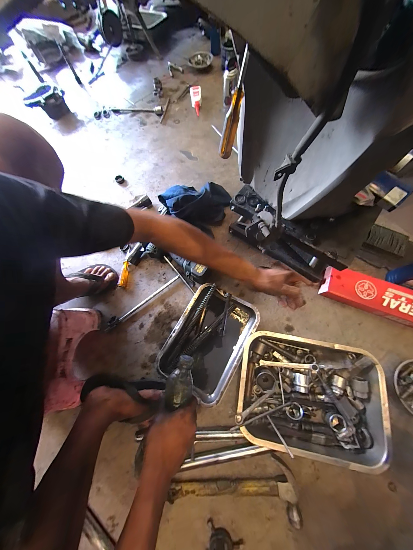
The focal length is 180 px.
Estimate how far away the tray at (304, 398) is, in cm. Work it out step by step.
Endpoints: (238, 387), (390, 418)
True span ≈ 41.6 cm
Span in pixels = √((390 - 238)² + (418 - 387)²) = 155 px
Distance from the camera = focal length × true span / span in pixels = 180 × 41.6 / 155 = 48.3 cm
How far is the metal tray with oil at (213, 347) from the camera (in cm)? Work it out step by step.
Endpoints: (253, 305), (198, 399)
True span ≈ 33.1 cm
Span in pixels = √((253 - 198)² + (399 - 305)²) = 109 px
Distance from the camera = focal length × true span / span in pixels = 180 × 33.1 / 109 = 54.7 cm
